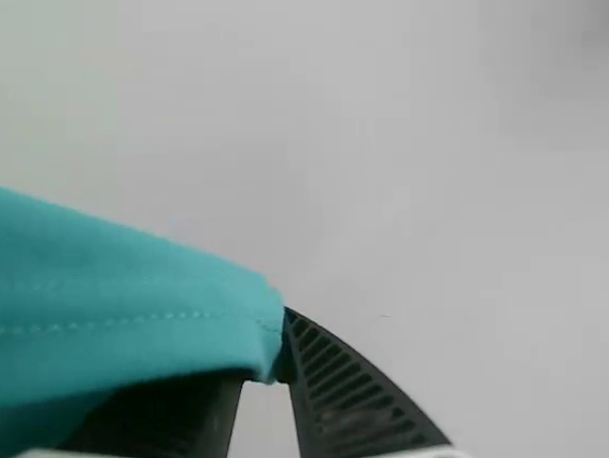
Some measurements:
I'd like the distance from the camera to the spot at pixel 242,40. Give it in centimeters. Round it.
roughly 57 centimeters

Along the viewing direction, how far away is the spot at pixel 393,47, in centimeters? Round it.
roughly 64 centimeters

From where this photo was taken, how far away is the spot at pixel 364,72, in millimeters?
roughly 632 millimeters

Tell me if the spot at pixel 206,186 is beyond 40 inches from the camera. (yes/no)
no

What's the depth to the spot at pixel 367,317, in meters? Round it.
roughly 0.71 meters

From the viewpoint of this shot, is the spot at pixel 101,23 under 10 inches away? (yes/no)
no

